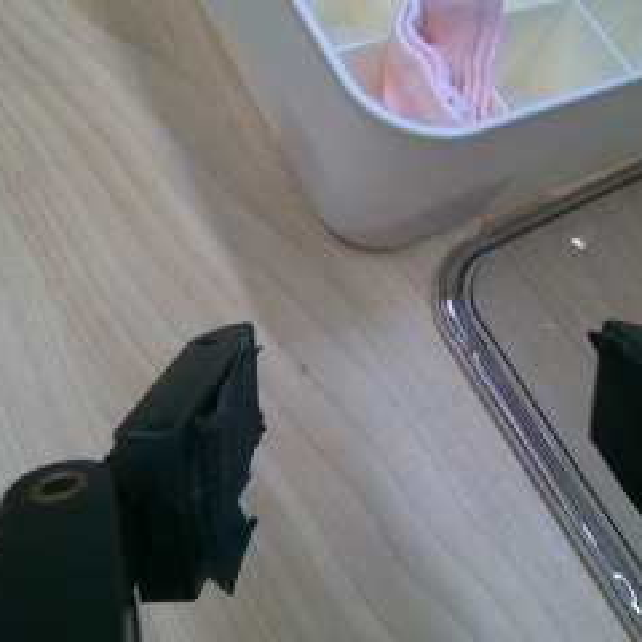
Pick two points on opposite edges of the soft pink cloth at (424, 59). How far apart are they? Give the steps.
Real size ≈ 3.7 cm
Edges: (385, 56), (492, 65)
Size in the image = √((492 - 385)² + (65 - 56)²) = 107 px
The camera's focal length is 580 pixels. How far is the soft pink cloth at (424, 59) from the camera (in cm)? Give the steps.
Depth = focal length · real size / size in the image = 580 · 3.7 / 107 = 20.1 cm
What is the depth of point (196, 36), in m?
0.24
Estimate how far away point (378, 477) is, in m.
0.19
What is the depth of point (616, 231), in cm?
25.4
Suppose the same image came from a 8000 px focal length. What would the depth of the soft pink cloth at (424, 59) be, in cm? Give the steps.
Depth = focal length · real size / size in the image = 8000 · 3.7 / 107 = 276.6 cm
